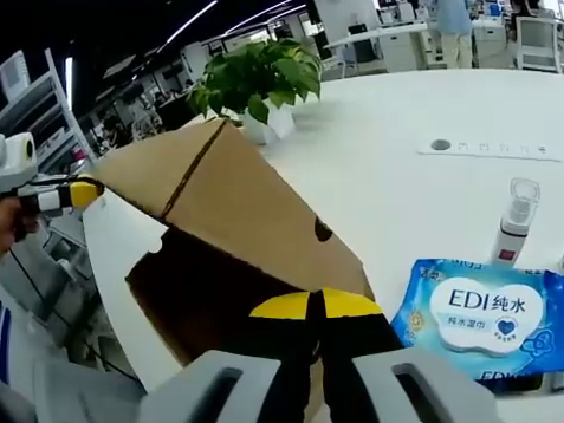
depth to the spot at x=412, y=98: 57.5 cm
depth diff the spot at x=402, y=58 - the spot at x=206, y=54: -315.6 cm
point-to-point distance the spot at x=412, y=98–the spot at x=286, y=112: 36.4 cm
